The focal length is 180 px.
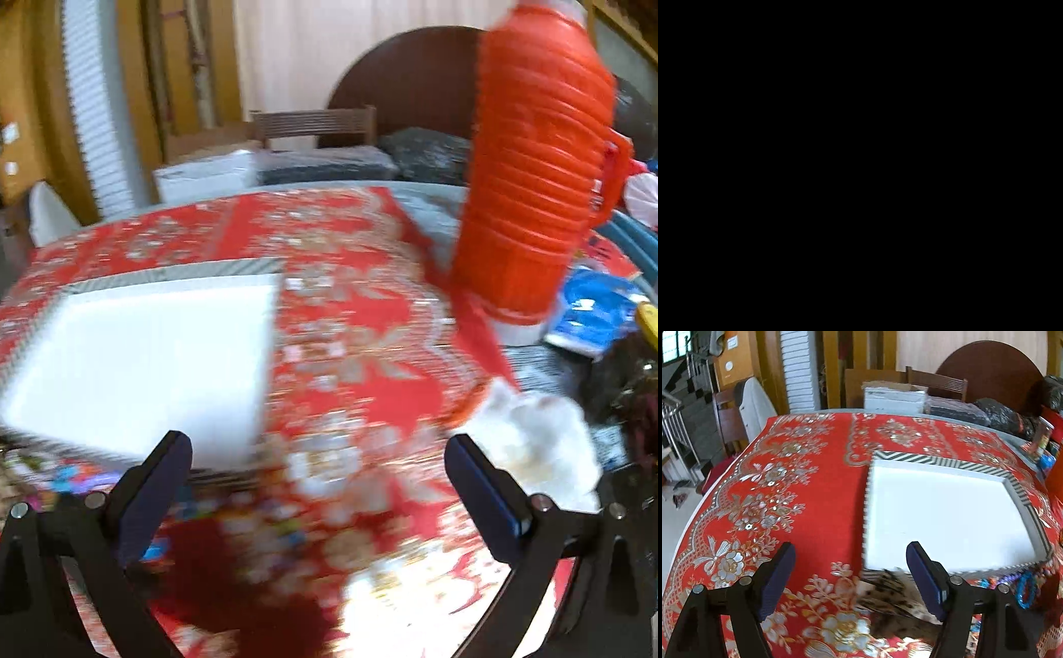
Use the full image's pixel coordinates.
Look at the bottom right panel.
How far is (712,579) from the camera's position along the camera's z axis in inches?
6.57

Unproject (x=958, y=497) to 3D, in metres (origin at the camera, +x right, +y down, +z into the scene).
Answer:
(0.174, 0.005, 0.295)

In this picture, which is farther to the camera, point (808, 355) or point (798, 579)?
point (808, 355)

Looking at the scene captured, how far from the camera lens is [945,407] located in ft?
2.132

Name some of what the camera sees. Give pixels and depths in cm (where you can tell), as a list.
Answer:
- red cloth (799, 487): 31.1 cm
- jewelry (1025, 588)

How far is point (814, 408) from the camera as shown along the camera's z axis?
3.597ft

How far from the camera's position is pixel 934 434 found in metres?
0.488

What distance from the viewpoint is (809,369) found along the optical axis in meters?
0.889

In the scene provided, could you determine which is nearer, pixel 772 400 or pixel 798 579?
pixel 798 579

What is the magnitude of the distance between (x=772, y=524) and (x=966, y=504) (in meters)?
0.325

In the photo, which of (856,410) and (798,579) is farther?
(856,410)

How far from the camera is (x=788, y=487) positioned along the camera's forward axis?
0.309 metres

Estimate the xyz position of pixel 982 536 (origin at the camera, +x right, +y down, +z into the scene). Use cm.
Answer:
(19.3, 6.6, 23.5)

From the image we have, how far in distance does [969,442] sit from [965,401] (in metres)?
0.702

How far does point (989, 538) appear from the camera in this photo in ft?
0.757

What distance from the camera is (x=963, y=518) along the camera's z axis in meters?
0.261

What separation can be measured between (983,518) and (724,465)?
137.0 cm

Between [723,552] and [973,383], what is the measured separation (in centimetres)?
144.5
